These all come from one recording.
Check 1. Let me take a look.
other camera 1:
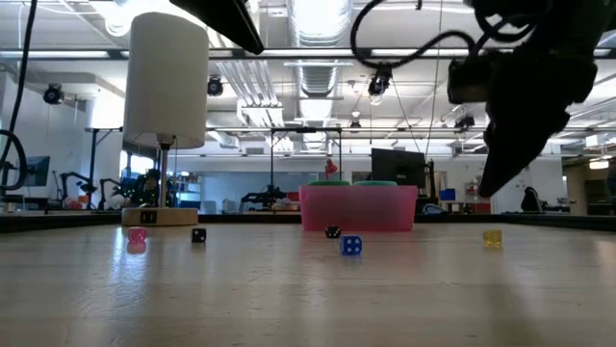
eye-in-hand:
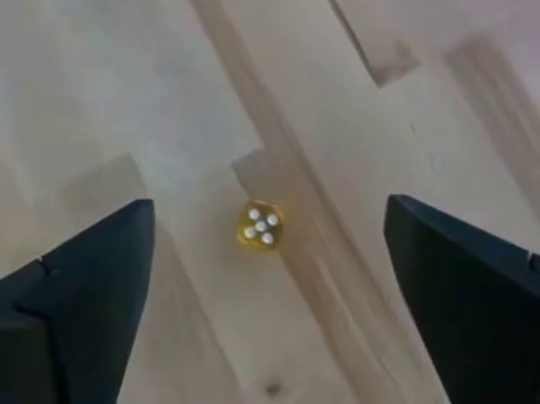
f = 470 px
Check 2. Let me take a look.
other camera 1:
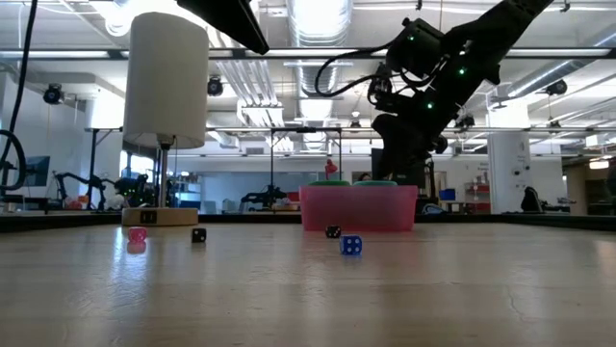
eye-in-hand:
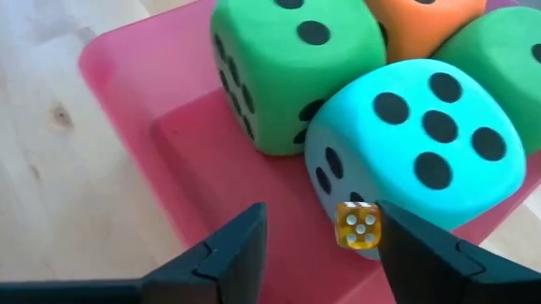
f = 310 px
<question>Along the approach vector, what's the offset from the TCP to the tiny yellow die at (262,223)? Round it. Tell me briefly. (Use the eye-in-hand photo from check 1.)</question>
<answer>4 cm more.</answer>
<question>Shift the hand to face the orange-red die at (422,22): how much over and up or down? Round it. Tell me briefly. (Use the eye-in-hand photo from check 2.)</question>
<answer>The offset is 6 cm right and 7 cm up.</answer>
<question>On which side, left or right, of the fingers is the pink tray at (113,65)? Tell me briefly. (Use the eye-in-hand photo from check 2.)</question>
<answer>Left!</answer>
